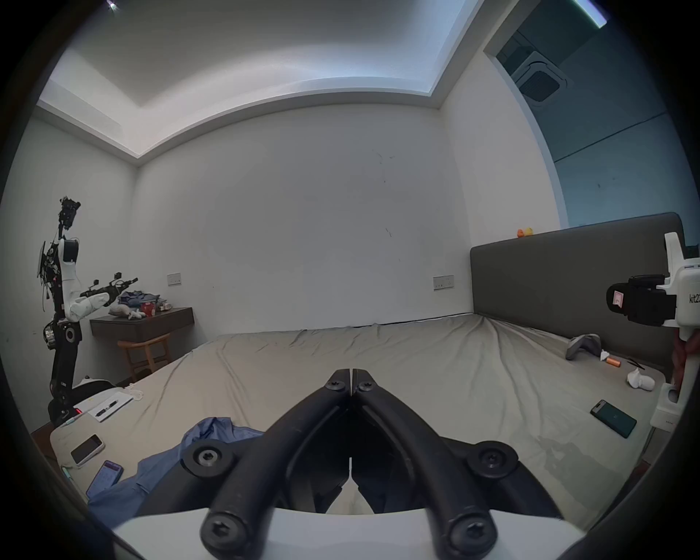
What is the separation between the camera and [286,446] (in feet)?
0.164

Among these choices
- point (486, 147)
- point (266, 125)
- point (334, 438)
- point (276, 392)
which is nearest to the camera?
point (334, 438)

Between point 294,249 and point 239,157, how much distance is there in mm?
938

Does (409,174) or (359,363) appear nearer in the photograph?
(359,363)

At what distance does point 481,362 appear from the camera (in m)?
0.653

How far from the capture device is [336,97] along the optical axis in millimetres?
1288

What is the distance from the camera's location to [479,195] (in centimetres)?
123.7

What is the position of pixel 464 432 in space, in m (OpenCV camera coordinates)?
(0.264, 0.350, 0.347)

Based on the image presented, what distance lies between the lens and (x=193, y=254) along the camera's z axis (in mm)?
1338

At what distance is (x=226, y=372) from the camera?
2.469 feet

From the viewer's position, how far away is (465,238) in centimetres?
143.1

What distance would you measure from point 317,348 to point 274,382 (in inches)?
14.76

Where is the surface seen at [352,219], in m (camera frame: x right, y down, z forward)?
(0.016, -0.424, 1.391)

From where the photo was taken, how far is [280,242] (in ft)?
4.501

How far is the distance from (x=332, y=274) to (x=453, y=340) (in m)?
0.860

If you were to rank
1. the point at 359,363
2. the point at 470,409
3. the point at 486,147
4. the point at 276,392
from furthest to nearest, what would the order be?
the point at 486,147 → the point at 359,363 → the point at 276,392 → the point at 470,409

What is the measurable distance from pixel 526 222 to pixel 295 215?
1.465 meters

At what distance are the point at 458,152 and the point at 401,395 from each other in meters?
1.766

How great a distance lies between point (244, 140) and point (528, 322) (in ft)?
7.769

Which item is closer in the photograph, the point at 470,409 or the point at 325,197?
the point at 470,409

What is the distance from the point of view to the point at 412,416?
0.065 m

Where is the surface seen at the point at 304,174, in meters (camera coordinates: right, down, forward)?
(-0.333, -0.774, 1.362)

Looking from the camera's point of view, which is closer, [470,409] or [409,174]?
[470,409]
